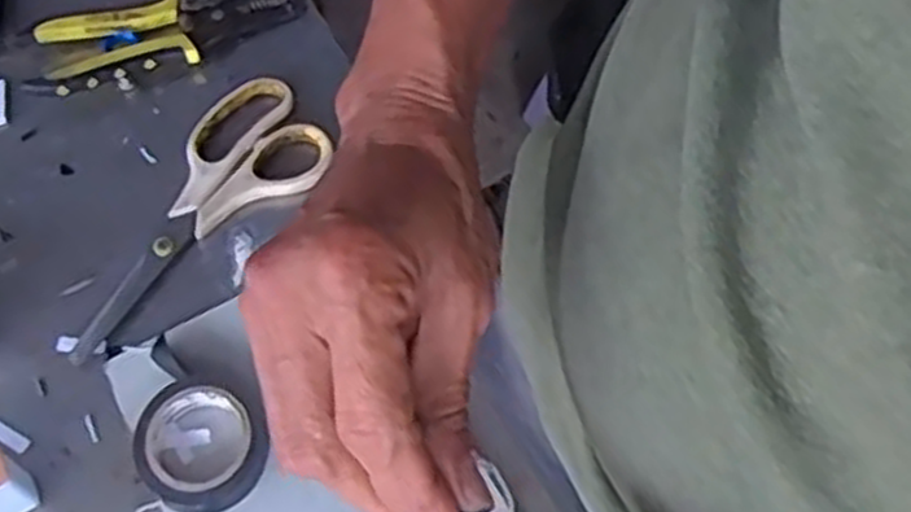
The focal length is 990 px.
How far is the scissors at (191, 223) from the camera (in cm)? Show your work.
Edges: (68, 354), (333, 147)
Real size across the line of sight ≈ 18.5 cm
Apparent size = sqrt((333 - 68)^2 + (354 - 147)^2) = 336 px
Distance from the camera = focal length * real size / apparent size = 990 * 18.5 / 336 = 54.5 cm
